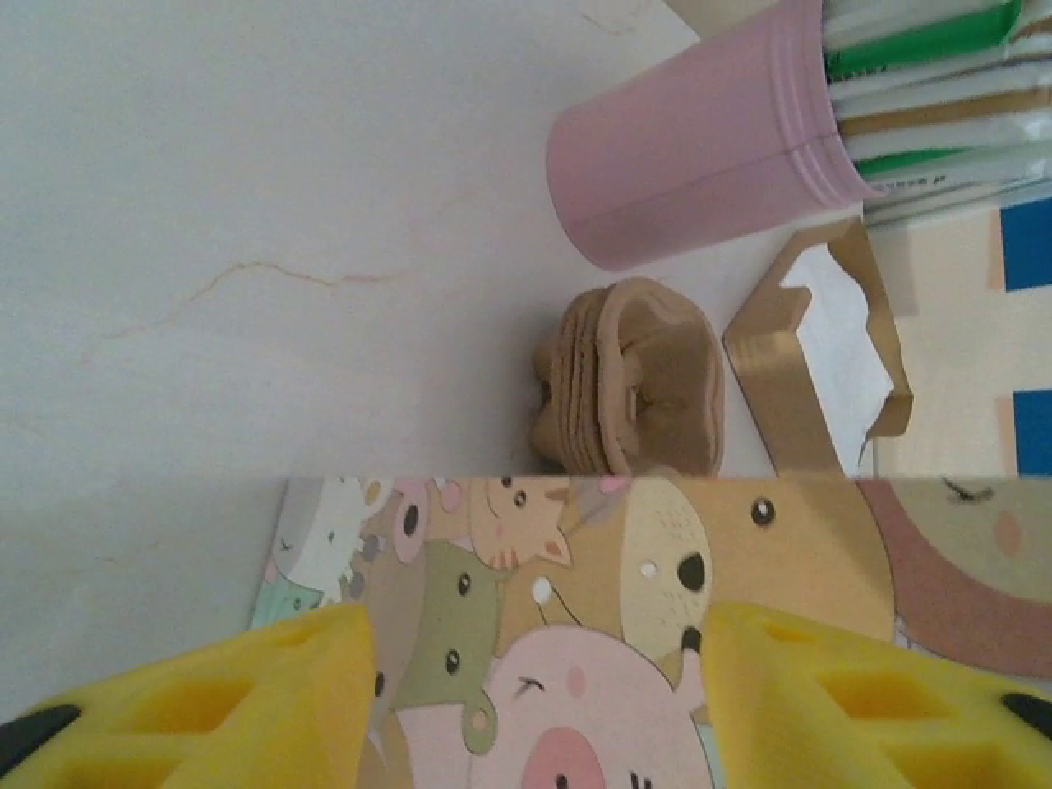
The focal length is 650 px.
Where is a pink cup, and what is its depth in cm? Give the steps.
Location: (717, 147)
Endpoints: (674, 57), (727, 239)
Size in pixels = sqrt((727 - 674)**2 + (239 - 57)**2) = 190 px
True size ~ 9.6 cm
Depth = focal length * true size / size in pixels = 650 * 9.6 / 190 = 32.8 cm
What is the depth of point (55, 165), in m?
0.205
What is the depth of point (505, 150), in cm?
35.0
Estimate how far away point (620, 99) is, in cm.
34.6
